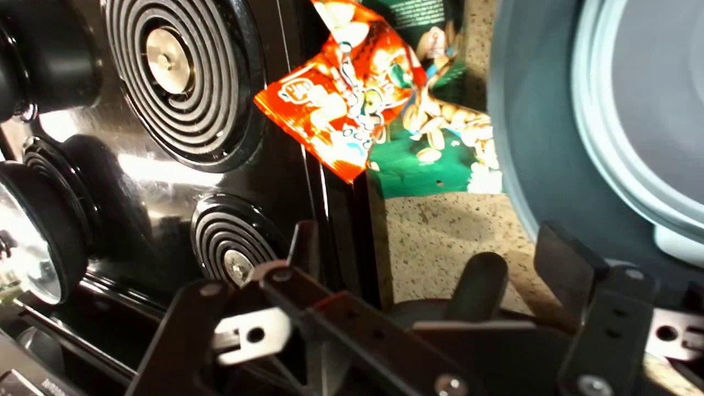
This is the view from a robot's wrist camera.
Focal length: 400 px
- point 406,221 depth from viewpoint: 15.5 inches.
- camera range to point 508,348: 3.5 inches.
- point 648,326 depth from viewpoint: 3.4 inches.
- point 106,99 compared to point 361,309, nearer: Point 361,309.
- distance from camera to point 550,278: 5.9 inches.
